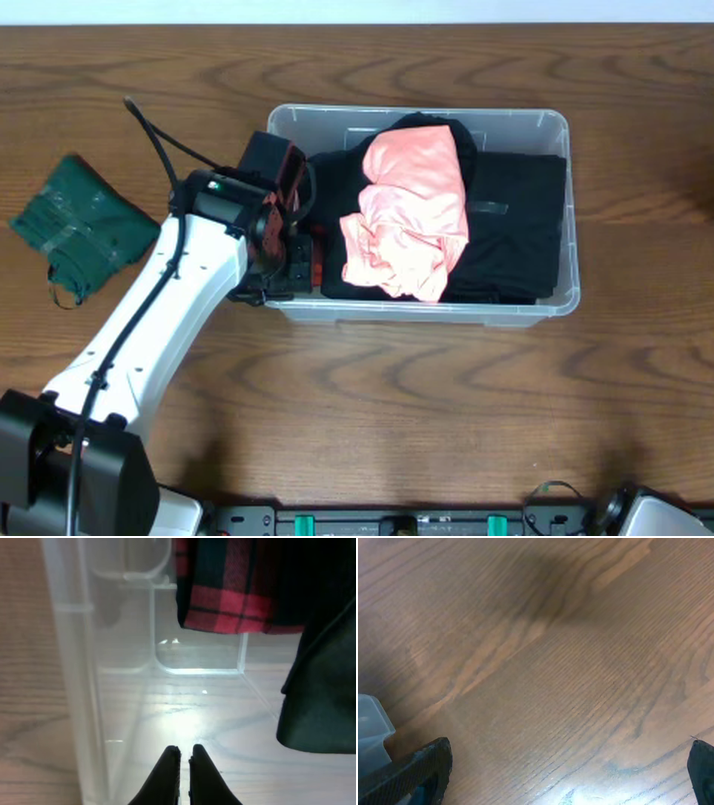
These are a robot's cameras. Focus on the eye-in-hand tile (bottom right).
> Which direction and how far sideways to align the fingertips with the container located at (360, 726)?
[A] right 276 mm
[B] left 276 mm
B
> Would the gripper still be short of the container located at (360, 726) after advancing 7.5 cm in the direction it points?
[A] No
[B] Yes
B
